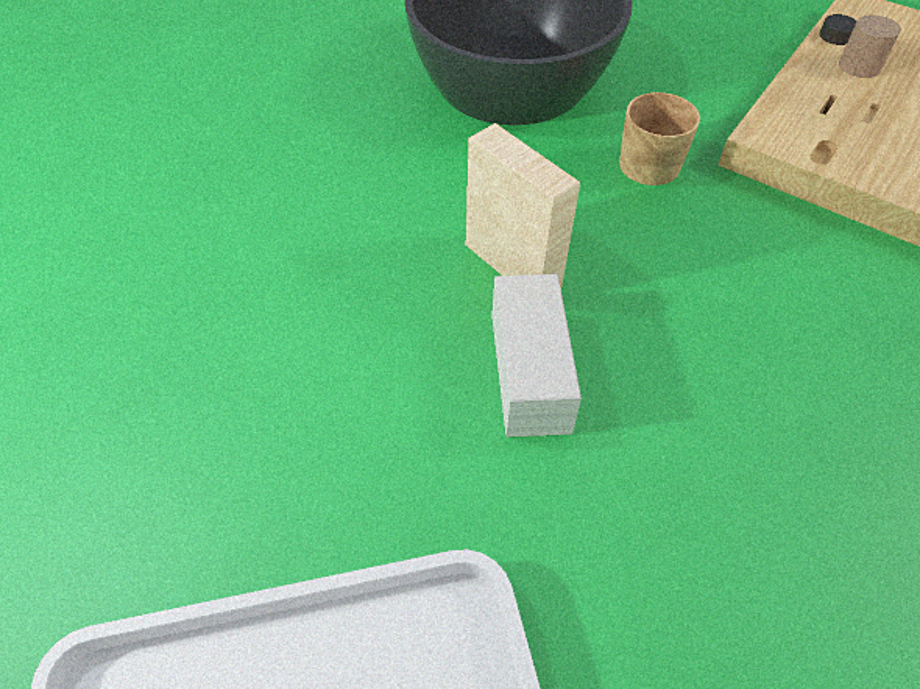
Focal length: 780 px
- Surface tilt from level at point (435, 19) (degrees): 70
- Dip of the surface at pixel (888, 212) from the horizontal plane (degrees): 90
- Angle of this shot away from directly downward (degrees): 36
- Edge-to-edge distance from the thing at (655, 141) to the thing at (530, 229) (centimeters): 9.6
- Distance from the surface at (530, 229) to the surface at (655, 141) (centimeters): 11.9
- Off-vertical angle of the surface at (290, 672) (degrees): 90
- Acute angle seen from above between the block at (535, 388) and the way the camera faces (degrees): 5
